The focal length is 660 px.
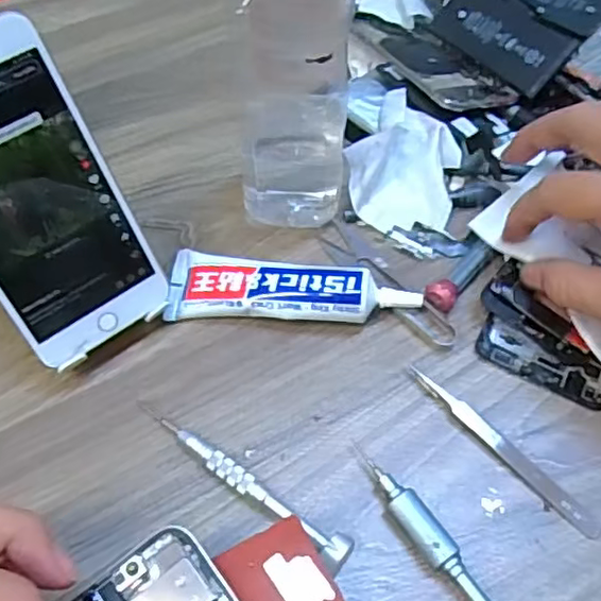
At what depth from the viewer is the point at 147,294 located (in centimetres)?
34.7

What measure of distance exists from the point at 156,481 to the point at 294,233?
166 mm

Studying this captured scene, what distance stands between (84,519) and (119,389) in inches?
2.65

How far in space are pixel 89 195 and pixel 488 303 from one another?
0.711ft

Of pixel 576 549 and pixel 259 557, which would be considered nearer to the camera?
pixel 259 557

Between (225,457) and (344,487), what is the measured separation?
0.197 ft

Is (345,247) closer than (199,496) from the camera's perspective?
No

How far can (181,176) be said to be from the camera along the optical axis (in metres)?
0.426

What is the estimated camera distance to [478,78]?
0.451 meters

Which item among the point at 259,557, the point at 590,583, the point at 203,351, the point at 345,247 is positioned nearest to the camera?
the point at 259,557

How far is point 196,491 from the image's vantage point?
0.323 metres

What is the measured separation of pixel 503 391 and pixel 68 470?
0.226m

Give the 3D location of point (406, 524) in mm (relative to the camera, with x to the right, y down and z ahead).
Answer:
(48, 102, 304)

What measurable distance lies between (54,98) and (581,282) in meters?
0.260

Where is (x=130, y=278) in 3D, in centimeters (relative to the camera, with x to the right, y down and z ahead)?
(-8.8, -1.1, 34.0)

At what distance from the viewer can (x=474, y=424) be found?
340 mm

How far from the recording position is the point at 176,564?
26.1 cm

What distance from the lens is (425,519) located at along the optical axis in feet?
1.000

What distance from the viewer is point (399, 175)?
1.345 ft

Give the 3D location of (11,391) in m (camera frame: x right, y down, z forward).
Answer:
(-0.153, 0.048, 0.347)

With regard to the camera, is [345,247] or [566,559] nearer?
[566,559]

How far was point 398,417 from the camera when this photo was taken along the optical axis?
1.125ft

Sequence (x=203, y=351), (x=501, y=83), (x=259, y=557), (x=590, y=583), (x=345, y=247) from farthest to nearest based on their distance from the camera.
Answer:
(x=501, y=83)
(x=345, y=247)
(x=203, y=351)
(x=590, y=583)
(x=259, y=557)
